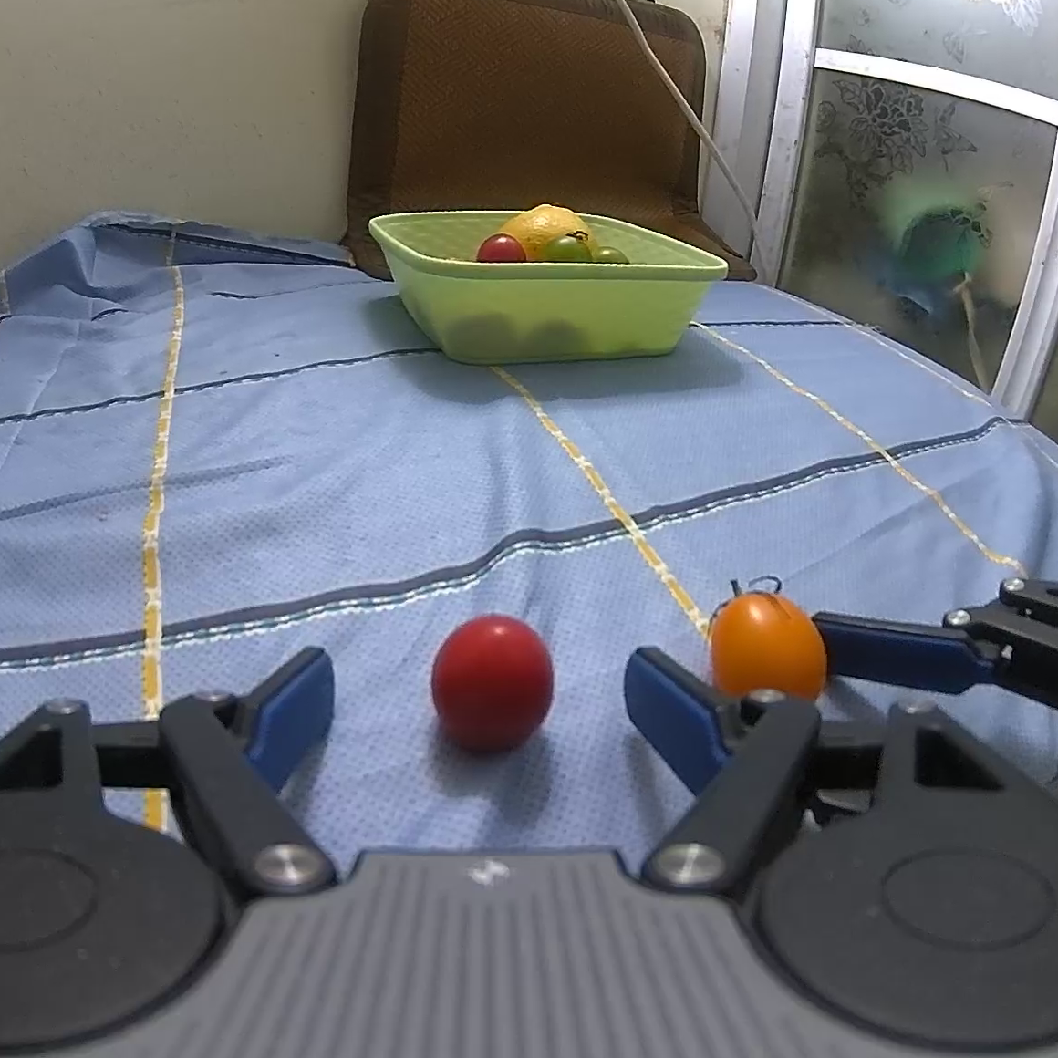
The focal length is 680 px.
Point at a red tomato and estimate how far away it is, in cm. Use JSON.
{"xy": [494, 665], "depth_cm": 13.8}
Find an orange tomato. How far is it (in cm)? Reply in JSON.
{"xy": [762, 636], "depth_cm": 15.8}
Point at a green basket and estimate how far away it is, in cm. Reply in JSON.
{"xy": [479, 311], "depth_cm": 29.9}
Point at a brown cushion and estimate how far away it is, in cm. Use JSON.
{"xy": [509, 92], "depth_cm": 51.5}
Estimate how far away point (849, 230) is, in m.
0.591
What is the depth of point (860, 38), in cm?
48.6
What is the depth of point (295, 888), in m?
0.055
